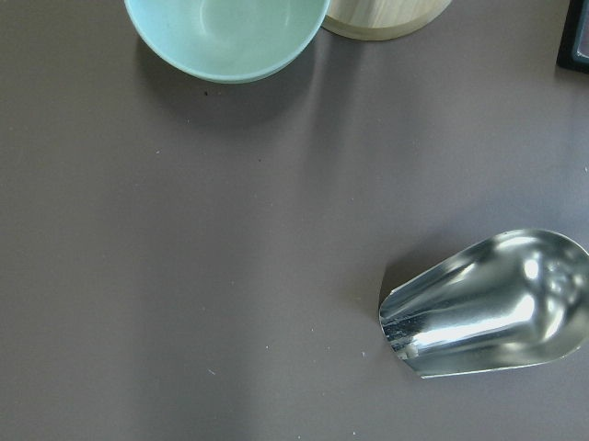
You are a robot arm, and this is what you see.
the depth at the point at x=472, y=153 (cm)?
Looks like 33.2 centimeters.
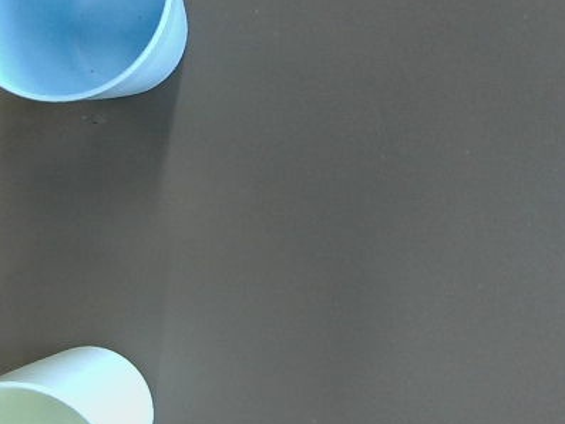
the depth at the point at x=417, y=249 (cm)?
Looks like 28.7 centimeters.
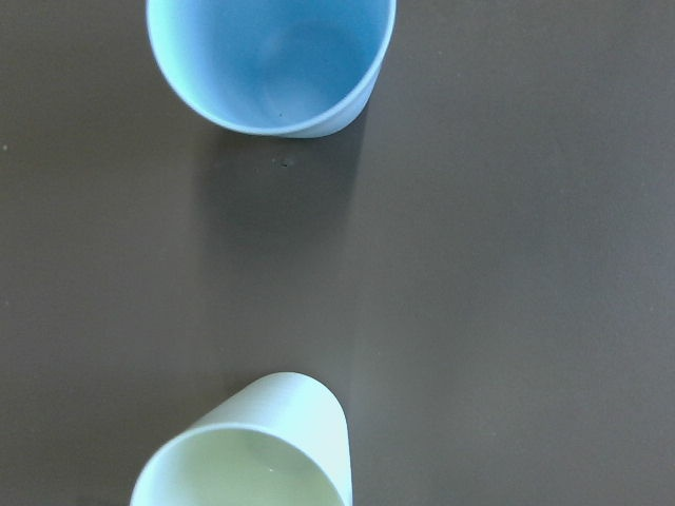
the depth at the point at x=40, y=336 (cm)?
Looks like 25.5 centimeters.
